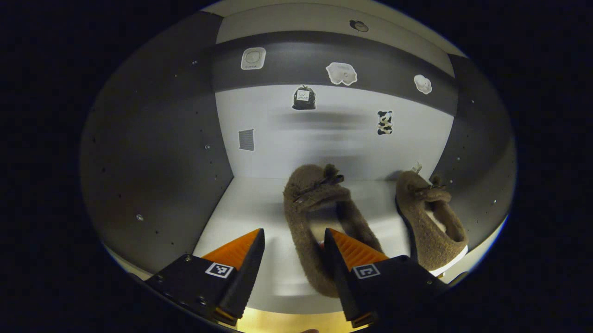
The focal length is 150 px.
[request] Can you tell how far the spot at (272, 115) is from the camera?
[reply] Somewhere near 21.8 cm.
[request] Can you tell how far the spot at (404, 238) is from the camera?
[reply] Somewhere near 16.0 cm.
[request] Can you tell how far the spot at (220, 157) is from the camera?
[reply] Somewhere near 24.5 cm.
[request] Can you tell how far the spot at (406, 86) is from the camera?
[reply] Somewhere near 15.7 cm.
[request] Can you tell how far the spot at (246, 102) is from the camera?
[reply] Somewhere near 20.3 cm.
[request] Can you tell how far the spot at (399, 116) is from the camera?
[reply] Somewhere near 19.6 cm.
